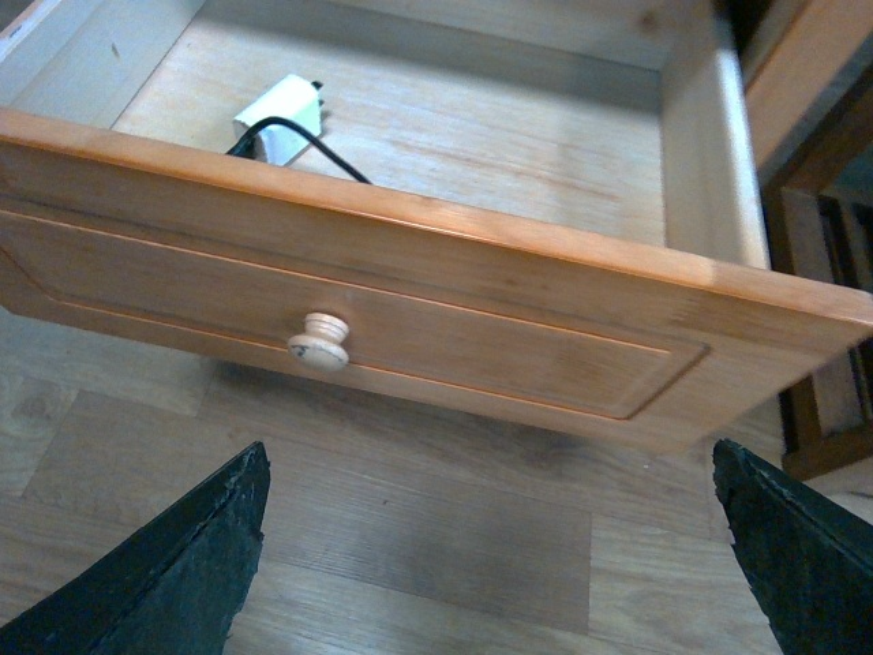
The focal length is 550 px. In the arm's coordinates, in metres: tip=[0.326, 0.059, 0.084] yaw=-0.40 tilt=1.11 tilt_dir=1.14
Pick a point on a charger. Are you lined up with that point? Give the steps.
Charger: pixel (280, 111)
Going straight down, the gripper lands at: (403, 637)
Error right in the image ≈ -0.090 m
Error up in the image ≈ 0.230 m
Image right, in the arm's axes = (cos(yaw), sin(yaw)) = (cos(-0.40), sin(-0.40)) = (0.921, -0.389)
Image up, in the arm's axes = (-sin(yaw), cos(yaw)) = (0.389, 0.921)
Move = error right × image right + error up × image up = -0.090 × (0.921, -0.389) + 0.230 × (0.389, 0.921) = (0.007, 0.247) m
Target = tip + move = (0.326, 0.059) + (0.007, 0.247) = (0.333, 0.306) m
Distance to move = √(0.007² + 0.247²) = 0.247 m
Lined up (within 0.02 m)? 0.247 ≥ 0.02, so no
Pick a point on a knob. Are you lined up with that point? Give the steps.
Knob: pixel (317, 343)
Going straight down, the gripper lands at: (403, 637)
Error right in the image ≈ -0.049 m
Error up in the image ≈ 0.079 m
Image right, in the arm's axes = (cos(yaw), sin(yaw)) = (cos(-0.40), sin(-0.40)) = (0.921, -0.389)
Image up, in the arm's axes = (-sin(yaw), cos(yaw)) = (0.389, 0.921)
Move = error right × image right + error up × image up = -0.049 × (0.921, -0.389) + 0.079 × (0.389, 0.921) = (-0.014, 0.092) m
Target = tip + move = (0.326, 0.059) + (-0.014, 0.092) = (0.312, 0.151) m
Distance to move = √((-0.014)² + 0.092²) = 0.093 m
Lined up (within 0.02 m)? 0.093 ≥ 0.02, so no
